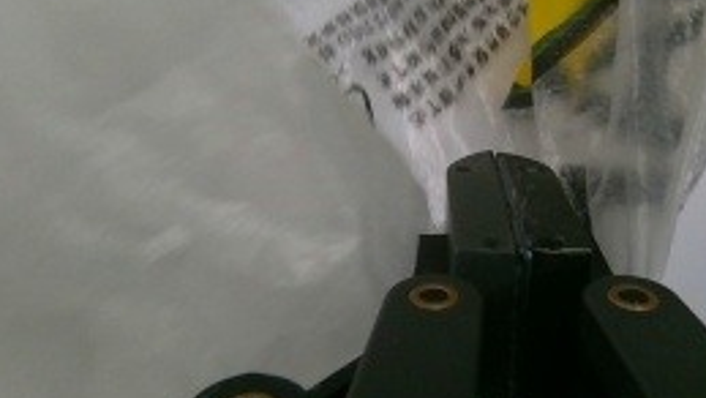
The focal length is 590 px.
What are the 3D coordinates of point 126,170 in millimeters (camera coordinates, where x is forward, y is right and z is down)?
(118, -42, -5)

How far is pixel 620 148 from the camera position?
96 mm

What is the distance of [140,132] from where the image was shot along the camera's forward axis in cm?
12.0

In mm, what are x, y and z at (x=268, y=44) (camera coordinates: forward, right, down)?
(124, -17, -31)

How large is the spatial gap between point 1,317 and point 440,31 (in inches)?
3.73

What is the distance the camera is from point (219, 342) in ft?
0.313

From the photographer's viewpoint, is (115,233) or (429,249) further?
(115,233)

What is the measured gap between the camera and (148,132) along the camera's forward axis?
12.0cm

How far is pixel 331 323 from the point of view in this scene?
0.098m

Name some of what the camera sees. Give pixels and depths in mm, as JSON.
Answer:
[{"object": "bag", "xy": [459, 20], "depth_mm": 120}]

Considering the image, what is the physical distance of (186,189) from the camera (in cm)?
10.7

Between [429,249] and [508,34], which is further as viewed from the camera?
[508,34]

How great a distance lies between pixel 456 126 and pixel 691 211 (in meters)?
0.062

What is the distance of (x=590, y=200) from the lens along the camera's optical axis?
0.096m

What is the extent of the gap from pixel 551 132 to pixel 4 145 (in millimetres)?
98

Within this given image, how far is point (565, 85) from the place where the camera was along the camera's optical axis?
101 mm

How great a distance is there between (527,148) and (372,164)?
27 millimetres
